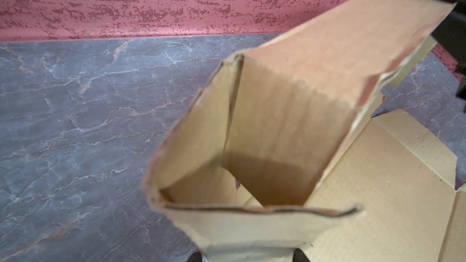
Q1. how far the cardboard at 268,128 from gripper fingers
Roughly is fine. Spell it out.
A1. seven centimetres

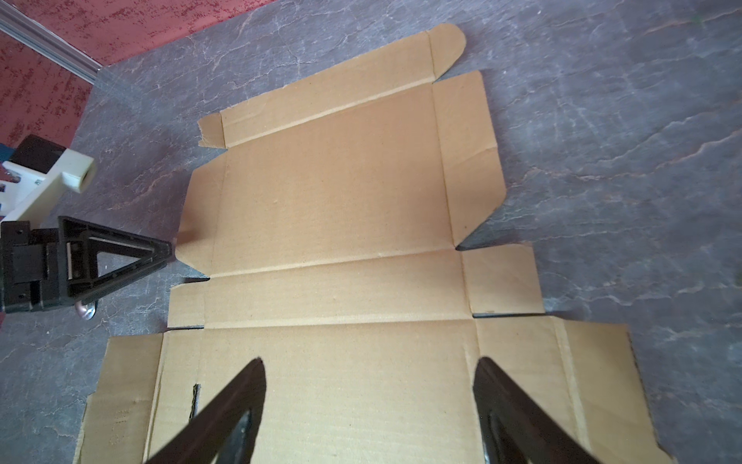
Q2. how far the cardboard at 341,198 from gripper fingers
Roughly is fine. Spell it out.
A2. nineteen centimetres

